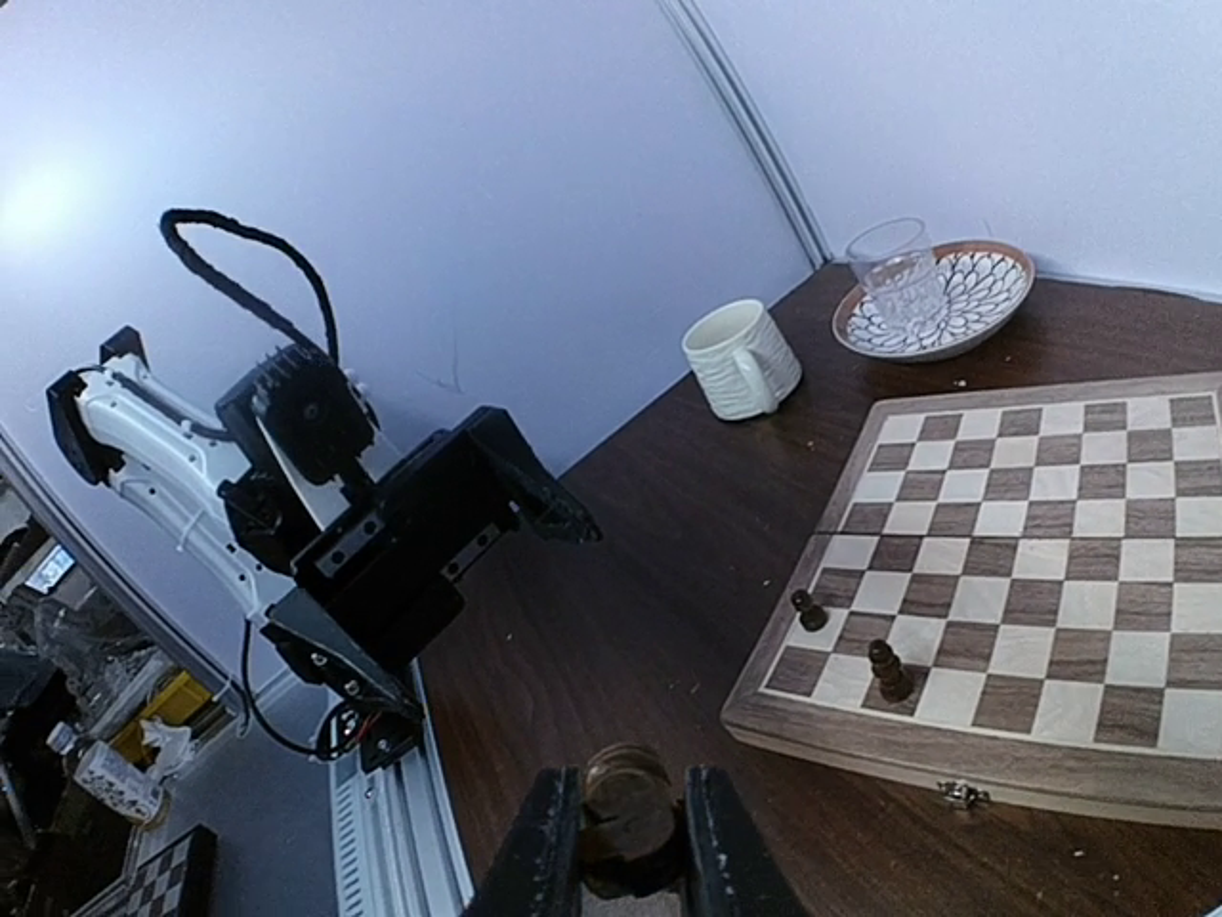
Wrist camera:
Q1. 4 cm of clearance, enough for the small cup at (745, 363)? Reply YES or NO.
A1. NO

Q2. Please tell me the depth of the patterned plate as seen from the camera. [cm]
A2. approximately 55.5 cm

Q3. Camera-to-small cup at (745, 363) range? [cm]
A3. approximately 57.3 cm

